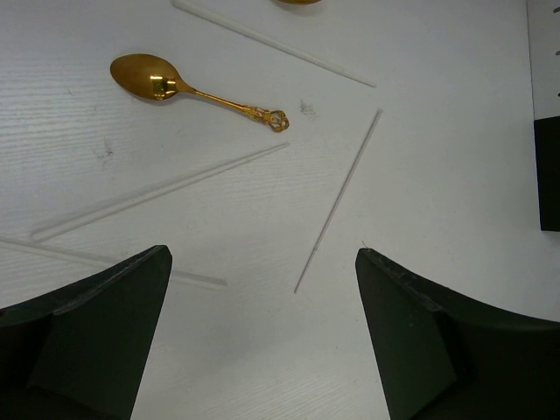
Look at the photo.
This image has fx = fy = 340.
Asked which side of the ornate gold handle located at (275,118) the gold spoon located at (149,76) is on, which answer would be a lie, left or right? Answer: right
Should a planner that only sees the left half of the picture be able to grasp the gold spoon located at (149,76)? Answer: yes
